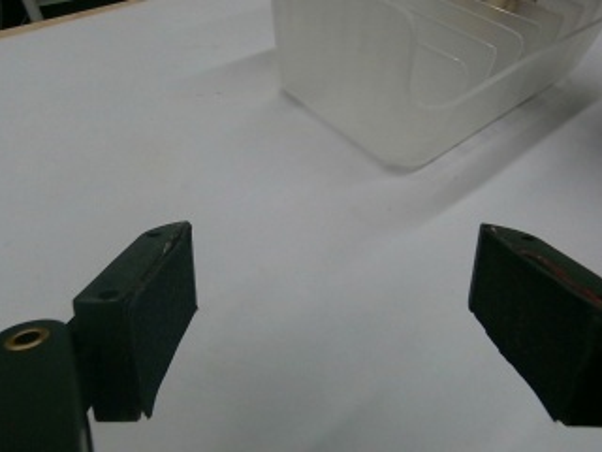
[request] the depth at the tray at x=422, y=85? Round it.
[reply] ~9 in
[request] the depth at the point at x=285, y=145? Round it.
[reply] ~10 in
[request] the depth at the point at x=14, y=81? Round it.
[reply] ~12 in
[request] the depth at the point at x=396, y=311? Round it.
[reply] ~7 in
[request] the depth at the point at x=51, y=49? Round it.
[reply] ~13 in
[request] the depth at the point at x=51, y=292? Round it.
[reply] ~7 in
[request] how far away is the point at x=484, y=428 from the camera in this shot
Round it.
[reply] ~6 in
